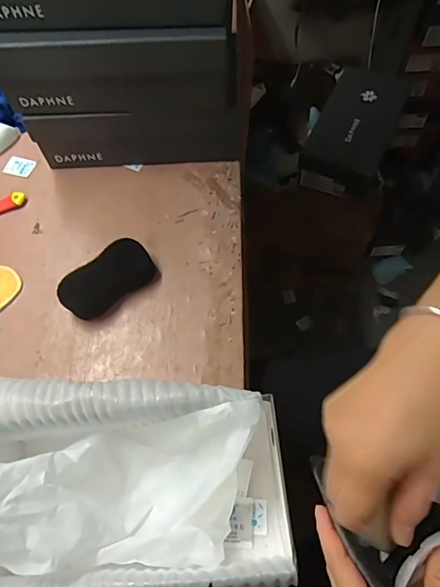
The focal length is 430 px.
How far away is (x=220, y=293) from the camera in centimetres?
57.7

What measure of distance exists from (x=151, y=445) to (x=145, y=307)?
0.19 metres

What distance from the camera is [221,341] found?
1.786 ft

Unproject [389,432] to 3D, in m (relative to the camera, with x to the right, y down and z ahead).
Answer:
(0.101, 0.083, 0.248)

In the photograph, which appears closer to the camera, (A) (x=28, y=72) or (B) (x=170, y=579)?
(B) (x=170, y=579)

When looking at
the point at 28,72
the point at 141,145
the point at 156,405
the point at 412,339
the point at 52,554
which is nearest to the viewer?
the point at 412,339

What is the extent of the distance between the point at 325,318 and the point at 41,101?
3.152 feet

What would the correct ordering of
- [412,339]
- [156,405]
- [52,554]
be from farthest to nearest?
[156,405] → [52,554] → [412,339]

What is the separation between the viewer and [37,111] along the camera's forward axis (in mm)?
604

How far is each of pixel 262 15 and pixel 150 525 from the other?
1.09 meters

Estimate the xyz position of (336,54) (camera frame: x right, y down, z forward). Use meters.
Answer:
(0.302, -0.611, 1.183)

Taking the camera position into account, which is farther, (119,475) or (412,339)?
(119,475)

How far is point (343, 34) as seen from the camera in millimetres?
1116

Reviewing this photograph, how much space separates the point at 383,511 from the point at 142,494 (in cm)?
27.9

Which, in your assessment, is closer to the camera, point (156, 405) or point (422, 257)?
point (156, 405)

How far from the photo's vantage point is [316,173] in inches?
37.49

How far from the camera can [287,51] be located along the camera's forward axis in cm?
114.8

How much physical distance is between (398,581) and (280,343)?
39.95 inches

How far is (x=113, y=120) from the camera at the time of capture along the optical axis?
0.61 metres

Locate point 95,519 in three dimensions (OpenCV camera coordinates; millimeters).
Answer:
(-114, 208, 372)

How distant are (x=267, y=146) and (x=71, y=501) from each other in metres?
0.98

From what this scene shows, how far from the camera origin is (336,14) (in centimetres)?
110.1

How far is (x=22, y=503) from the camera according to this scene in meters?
0.35
